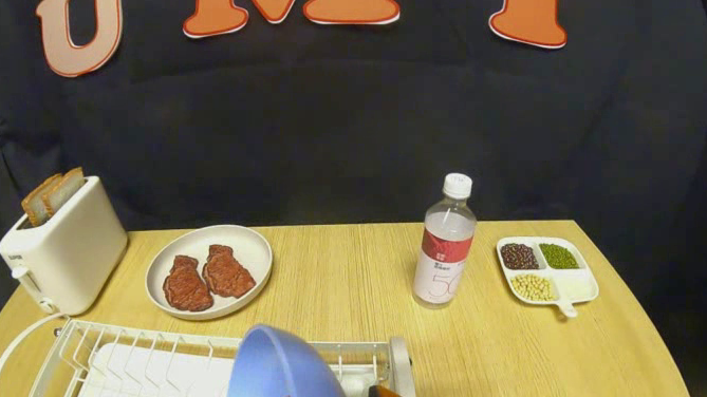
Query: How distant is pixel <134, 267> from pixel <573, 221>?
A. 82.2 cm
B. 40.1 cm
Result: A
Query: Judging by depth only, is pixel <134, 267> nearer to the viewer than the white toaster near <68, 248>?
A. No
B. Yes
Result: A
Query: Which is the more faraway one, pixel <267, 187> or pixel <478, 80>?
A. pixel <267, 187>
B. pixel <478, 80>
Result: A
